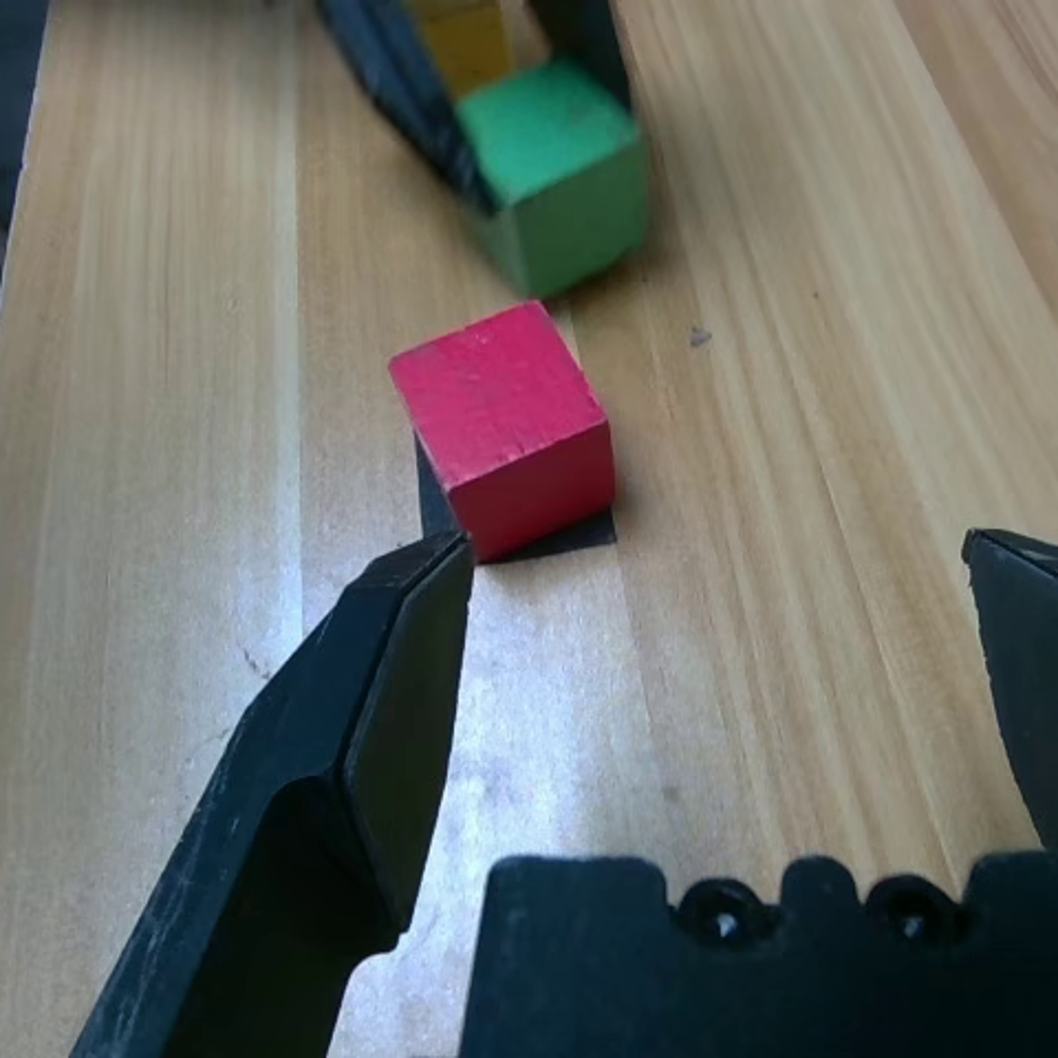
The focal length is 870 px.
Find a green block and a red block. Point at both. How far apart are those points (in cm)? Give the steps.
Green block: at (560, 148), depth ≈ 22.6 cm
Red block: at (505, 413), depth ≈ 19.1 cm
Gap across the image ≈ 7.5 cm
Depth gap = 22.6 − 19.1 = 3.5 cm
Straight-line distance = √(gap across the image² + depth gap²) = √(7.5² + 3.5²) = 8.3 cm
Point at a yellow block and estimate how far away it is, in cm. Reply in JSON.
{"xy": [472, 49], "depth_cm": 27.7}
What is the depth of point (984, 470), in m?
0.227
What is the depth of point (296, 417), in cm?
23.5
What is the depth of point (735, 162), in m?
0.280
